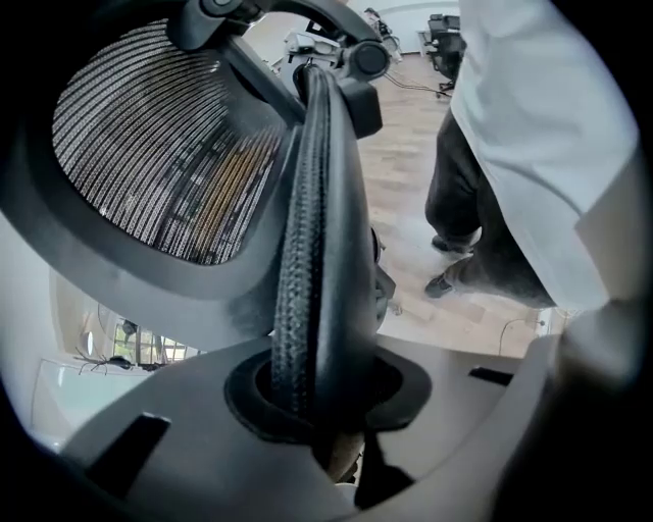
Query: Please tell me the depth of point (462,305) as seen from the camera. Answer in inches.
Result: 27.7in
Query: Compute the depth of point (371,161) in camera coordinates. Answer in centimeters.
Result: 132.4cm
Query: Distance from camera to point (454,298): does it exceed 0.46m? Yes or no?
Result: yes
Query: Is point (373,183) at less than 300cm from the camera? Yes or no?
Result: yes
